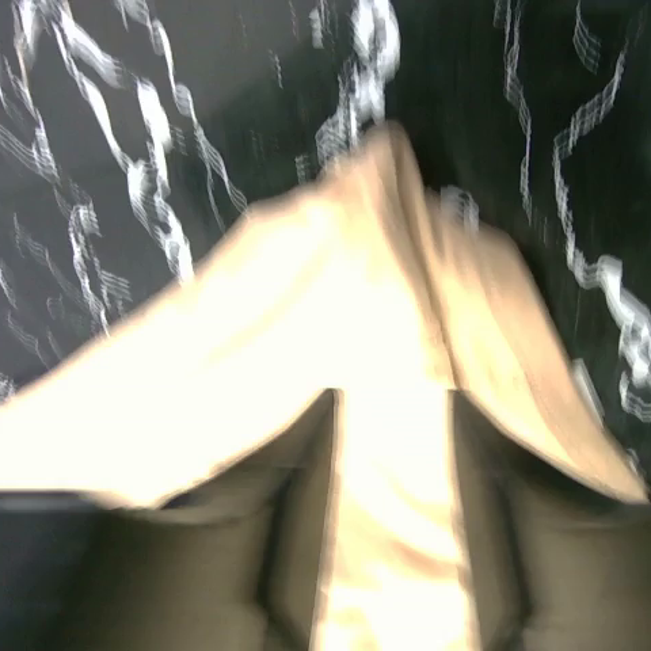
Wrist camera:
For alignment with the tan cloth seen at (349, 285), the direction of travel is left.
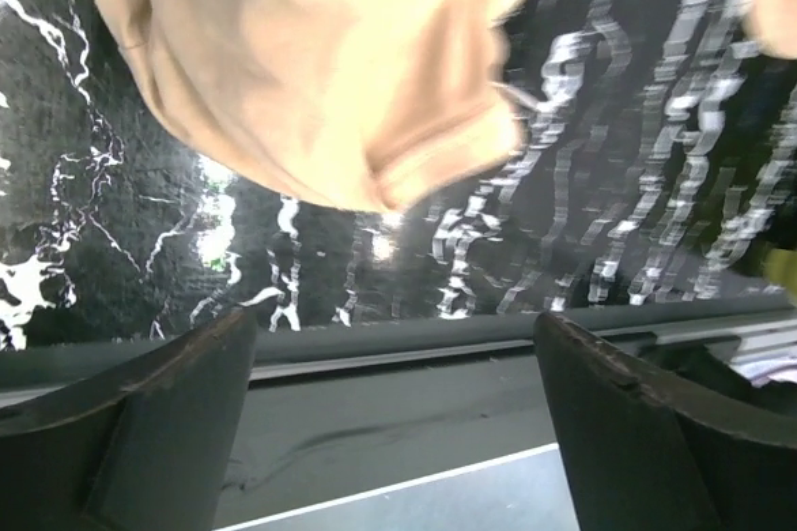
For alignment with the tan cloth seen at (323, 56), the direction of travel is left.
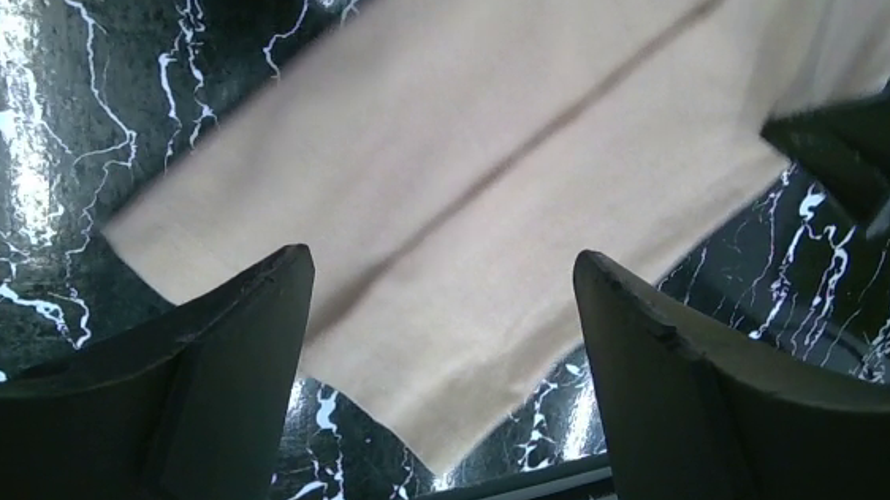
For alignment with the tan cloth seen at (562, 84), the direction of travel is right.
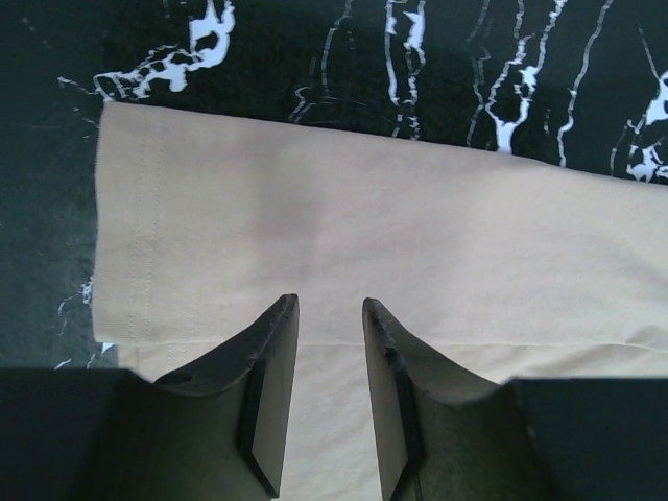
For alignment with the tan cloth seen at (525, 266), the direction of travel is right.
